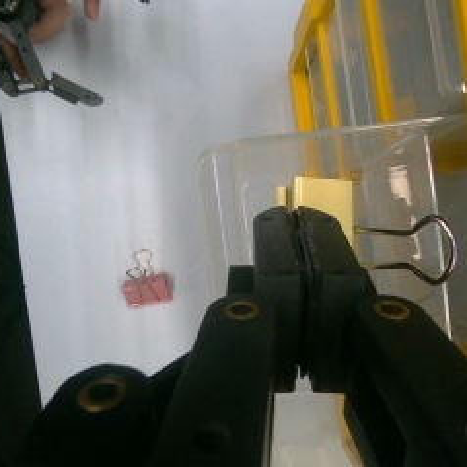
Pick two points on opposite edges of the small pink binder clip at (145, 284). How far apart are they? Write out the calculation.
True span ≈ 5.3 cm
Edge pixels: (139, 252), (149, 303)
Apparent span = √((149 − 139)² + (303 − 252)²) = 52 px
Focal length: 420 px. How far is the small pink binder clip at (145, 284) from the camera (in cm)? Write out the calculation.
Distance from the camera = focal length × true span ÷ apparent span = 420 × 5.3 ÷ 52 = 42.8 cm
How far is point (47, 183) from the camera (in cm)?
41.9
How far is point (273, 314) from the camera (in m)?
0.07
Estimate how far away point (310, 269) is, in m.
0.09
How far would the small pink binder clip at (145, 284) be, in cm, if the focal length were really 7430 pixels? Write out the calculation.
Distance from the camera = focal length × true span ÷ apparent span = 7430 × 5.3 ÷ 52 = 757.3 cm
